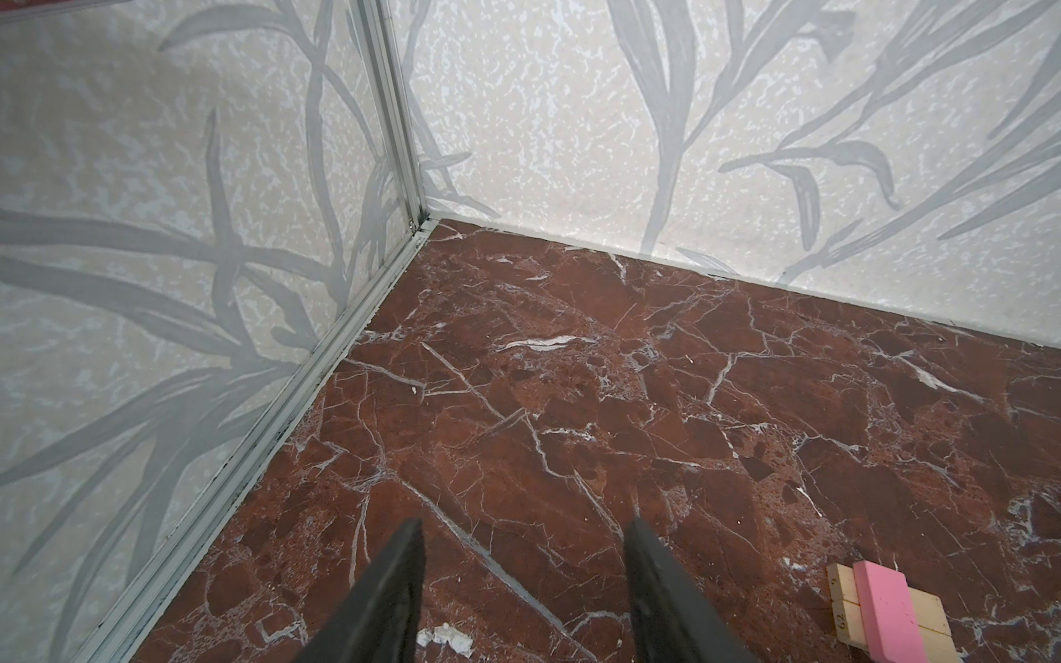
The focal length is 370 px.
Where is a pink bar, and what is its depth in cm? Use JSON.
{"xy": [893, 636], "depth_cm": 26.7}
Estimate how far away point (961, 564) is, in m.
0.323
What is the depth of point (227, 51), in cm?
32.6
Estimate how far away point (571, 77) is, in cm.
45.6
